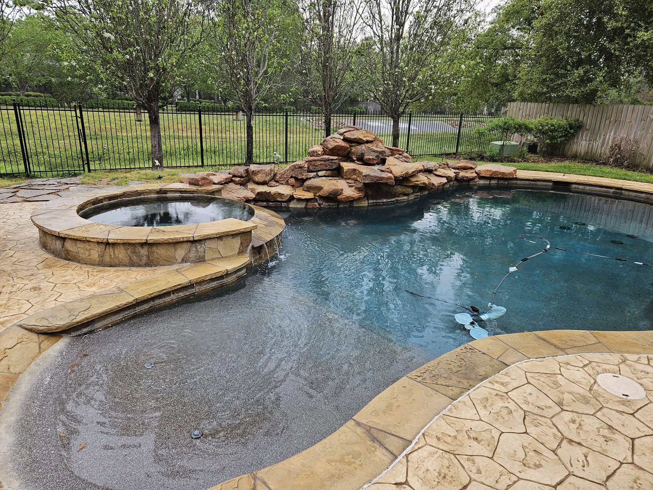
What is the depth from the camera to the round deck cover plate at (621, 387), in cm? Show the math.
Edges: (596, 377), (645, 395)
Actual size across the line of sight ~ 35.9 cm
Size in the image = sqrt((645 - 596)**2 + (395 - 377)**2) = 52 px
Focal length ~ 390 px
Depth = focal length * actual size / size in the image = 390 * 35.9 / 52 = 269.2 cm
